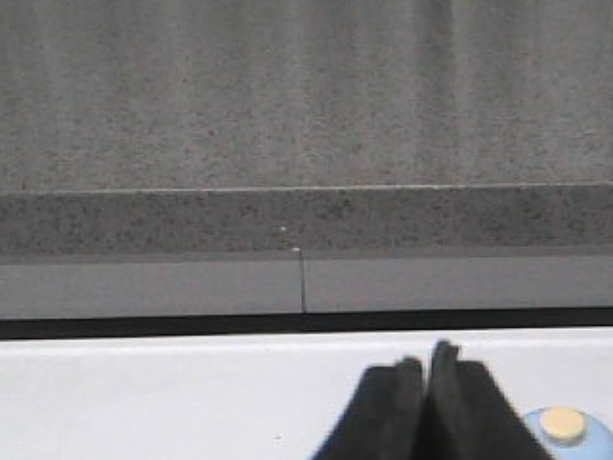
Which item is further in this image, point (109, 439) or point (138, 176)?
point (138, 176)

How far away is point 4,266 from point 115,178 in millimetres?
83

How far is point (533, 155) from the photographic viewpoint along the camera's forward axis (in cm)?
54.4

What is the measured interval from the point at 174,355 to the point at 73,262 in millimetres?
79

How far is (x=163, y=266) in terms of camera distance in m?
0.563

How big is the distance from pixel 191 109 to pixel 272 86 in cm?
6.9

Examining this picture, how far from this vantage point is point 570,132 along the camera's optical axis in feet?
1.881

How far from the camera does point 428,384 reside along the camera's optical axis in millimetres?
117

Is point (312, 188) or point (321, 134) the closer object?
point (312, 188)

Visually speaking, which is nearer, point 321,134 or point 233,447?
point 233,447

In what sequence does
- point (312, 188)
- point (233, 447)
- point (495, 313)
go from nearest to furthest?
point (233, 447)
point (312, 188)
point (495, 313)

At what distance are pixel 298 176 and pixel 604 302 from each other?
0.199m

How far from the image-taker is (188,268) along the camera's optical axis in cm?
56.2

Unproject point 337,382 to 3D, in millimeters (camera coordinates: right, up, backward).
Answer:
(17, -84, -519)

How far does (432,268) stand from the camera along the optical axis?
21.65 inches

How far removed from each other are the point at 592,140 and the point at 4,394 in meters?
0.367

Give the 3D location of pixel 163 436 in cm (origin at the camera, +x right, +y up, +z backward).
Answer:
(-7.1, -10.4, -48.9)

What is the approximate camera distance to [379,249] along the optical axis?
0.541 meters

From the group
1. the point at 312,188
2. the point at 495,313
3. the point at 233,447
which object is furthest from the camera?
the point at 495,313

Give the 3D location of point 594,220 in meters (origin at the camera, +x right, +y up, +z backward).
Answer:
(0.160, 0.005, -0.508)

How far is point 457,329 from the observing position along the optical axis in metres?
0.564

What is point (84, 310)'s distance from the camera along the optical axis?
22.97 inches

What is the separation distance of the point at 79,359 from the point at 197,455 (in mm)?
120
